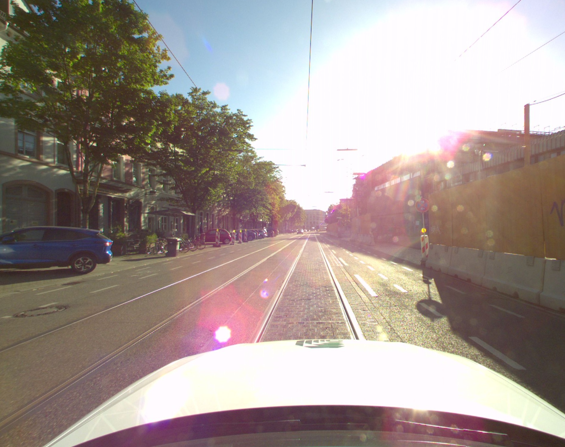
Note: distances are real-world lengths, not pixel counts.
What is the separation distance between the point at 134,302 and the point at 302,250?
15.8 meters

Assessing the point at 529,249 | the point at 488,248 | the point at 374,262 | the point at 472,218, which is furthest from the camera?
the point at 374,262

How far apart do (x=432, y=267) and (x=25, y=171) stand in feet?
65.0

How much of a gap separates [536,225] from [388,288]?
3.52 meters

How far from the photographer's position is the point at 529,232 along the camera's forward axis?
593cm

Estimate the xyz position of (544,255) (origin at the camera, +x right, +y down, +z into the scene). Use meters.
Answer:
(5.58, 0.67, 5.53)

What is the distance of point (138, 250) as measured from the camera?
1812 cm

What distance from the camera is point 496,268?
7016 mm

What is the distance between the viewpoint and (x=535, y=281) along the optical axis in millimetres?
5670

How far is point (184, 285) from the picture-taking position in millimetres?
7908

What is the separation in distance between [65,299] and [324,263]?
28.3ft

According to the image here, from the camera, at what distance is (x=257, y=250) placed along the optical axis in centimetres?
2073

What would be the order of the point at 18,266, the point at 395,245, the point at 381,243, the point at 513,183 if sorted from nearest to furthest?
1. the point at 513,183
2. the point at 18,266
3. the point at 395,245
4. the point at 381,243

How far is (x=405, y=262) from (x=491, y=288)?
6.09m

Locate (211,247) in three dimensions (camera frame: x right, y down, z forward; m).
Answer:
(-5.67, 1.99, 24.82)

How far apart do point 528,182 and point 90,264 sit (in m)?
13.8

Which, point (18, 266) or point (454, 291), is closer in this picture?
point (454, 291)

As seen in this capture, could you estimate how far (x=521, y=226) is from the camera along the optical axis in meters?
6.14

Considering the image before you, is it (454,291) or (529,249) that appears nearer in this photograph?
(529,249)

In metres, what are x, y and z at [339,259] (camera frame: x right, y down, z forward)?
(2.91, 1.79, 14.18)

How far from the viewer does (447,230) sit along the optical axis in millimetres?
9908

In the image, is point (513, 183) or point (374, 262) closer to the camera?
point (513, 183)

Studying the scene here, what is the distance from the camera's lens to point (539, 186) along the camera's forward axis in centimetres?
555
